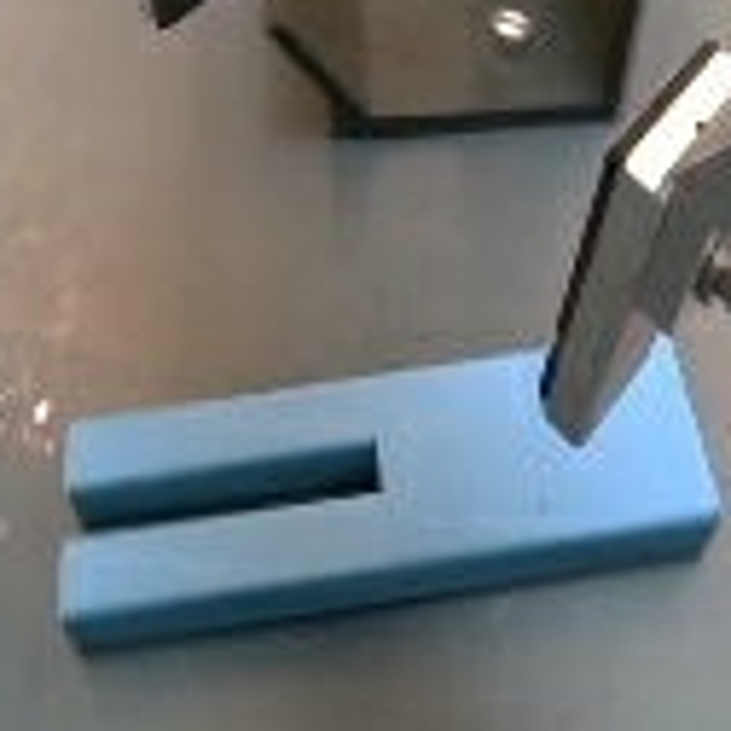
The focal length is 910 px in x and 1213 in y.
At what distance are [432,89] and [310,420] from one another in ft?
0.331

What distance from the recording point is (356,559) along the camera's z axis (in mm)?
205

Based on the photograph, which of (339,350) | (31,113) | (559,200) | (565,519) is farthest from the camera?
(31,113)

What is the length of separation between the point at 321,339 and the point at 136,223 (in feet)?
0.215

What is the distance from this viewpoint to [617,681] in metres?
0.208

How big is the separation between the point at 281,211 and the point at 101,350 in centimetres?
6.1

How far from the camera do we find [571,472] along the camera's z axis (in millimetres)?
213

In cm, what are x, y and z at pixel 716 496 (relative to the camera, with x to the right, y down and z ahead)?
(7.9, 2.2, 21.1)

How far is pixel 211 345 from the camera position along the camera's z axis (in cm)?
24.9

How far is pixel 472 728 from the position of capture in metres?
0.204

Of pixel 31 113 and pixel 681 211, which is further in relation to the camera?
pixel 31 113

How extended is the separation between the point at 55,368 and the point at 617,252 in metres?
0.177

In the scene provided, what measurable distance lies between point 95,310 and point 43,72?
82 mm

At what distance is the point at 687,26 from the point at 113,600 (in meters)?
0.227

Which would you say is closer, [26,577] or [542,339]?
[26,577]

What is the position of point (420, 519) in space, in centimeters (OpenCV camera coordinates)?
(1.2, 2.6, 20.9)

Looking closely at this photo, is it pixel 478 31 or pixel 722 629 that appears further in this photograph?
pixel 478 31

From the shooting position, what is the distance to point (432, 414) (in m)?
0.221

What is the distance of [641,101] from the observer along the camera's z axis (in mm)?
287

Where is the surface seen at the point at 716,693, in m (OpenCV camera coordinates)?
(0.077, 0.054, 0.207)

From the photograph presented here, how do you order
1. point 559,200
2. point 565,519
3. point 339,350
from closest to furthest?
point 565,519, point 339,350, point 559,200

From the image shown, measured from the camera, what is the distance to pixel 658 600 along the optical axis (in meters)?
0.216

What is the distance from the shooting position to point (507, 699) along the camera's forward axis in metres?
0.207
